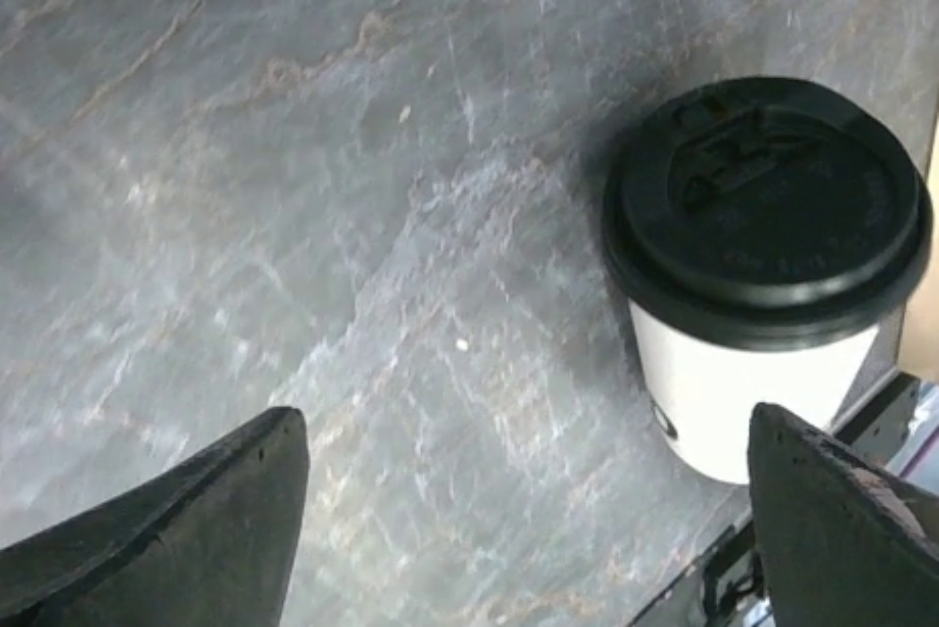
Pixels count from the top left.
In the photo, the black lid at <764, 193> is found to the right of the gripper.
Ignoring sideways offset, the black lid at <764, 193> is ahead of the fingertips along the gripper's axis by 0.091m.
